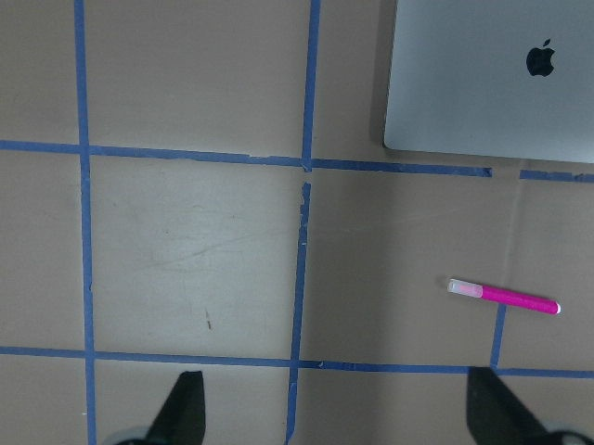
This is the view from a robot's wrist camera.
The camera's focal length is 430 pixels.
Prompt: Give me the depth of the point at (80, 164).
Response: 0.456 m

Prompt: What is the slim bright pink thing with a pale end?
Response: A pink marker or pen

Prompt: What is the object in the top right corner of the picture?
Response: A silver Apple laptop

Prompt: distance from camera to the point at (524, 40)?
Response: 0.437 m

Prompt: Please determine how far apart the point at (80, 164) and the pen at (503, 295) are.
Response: 0.485 m

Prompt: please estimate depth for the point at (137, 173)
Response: 0.460 m

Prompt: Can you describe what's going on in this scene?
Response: The camera looks down on a pale surface marked with a grid of blue lines. A closed silver laptop with an Apple logo sits at the top right, and a bright pink marker or pen lies below it. Dark gripper parts show along the bottom edge.

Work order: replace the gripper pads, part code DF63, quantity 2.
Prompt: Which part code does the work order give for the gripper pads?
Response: The part code for the gripper pads is DF63.

